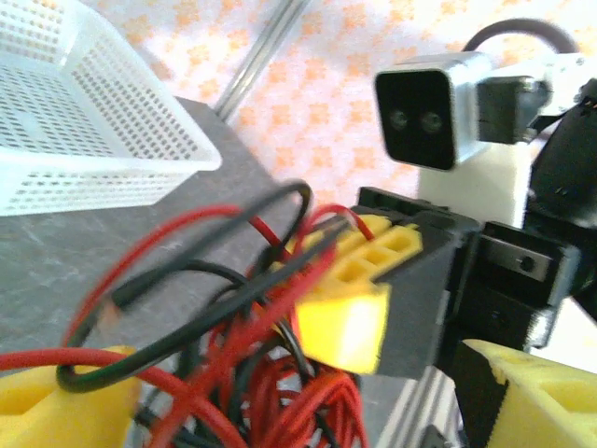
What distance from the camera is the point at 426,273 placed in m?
0.13

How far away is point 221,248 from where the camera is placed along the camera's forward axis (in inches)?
19.94

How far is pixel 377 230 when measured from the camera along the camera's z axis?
14.9 cm

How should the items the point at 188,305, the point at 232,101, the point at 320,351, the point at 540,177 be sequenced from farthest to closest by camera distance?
the point at 232,101, the point at 188,305, the point at 540,177, the point at 320,351

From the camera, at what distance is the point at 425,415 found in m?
0.53

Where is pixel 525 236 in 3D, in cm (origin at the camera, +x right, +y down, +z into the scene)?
(8.8, 0.4, 13.9)

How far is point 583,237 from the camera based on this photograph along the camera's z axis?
197 millimetres

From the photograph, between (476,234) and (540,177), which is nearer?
(476,234)

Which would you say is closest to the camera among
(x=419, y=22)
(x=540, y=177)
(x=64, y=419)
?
(x=64, y=419)

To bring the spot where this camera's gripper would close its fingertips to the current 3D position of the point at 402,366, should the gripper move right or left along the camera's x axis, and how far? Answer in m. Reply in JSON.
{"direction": "right", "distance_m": 0.039}

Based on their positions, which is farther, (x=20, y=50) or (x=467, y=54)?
(x=20, y=50)

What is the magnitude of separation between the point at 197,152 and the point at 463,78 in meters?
0.38

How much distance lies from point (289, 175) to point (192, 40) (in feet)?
1.10

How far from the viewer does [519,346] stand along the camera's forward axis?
0.13 metres

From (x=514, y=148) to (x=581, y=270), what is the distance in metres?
0.11

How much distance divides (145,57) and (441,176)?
26.07 inches

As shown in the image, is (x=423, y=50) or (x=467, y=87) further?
(x=423, y=50)

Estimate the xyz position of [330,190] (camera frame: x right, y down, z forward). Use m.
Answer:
(0.079, -0.074, 0.797)

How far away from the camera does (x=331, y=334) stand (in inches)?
4.66

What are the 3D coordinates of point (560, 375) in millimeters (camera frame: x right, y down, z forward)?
(52, 29, 71)

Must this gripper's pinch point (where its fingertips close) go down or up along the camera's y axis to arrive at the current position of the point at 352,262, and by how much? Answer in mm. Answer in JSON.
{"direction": "up", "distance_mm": 21}

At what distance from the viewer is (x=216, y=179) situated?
634 millimetres

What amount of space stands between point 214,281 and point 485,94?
0.38 metres

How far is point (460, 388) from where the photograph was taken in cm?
9.0

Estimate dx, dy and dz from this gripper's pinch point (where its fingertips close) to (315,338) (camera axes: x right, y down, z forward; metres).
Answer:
(0.006, 0.002, 0.026)

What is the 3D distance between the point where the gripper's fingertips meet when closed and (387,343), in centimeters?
4.5

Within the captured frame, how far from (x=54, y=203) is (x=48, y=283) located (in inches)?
3.05
